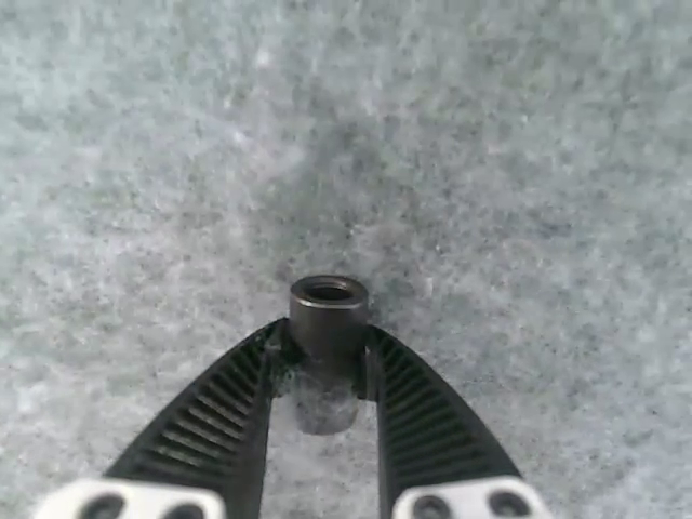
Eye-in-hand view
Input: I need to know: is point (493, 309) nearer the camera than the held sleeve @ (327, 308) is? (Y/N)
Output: N
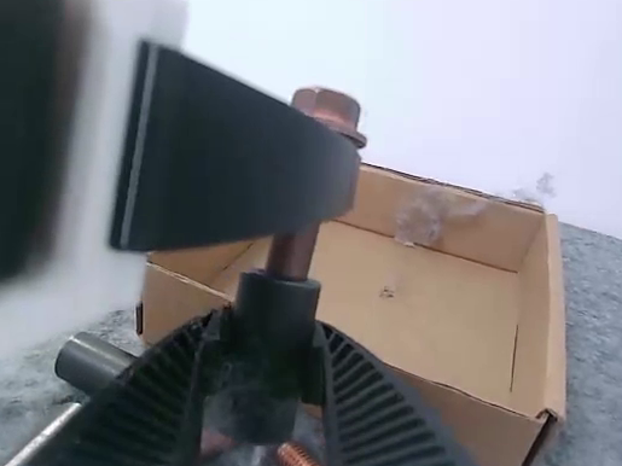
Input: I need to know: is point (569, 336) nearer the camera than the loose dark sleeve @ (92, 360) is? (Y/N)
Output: N
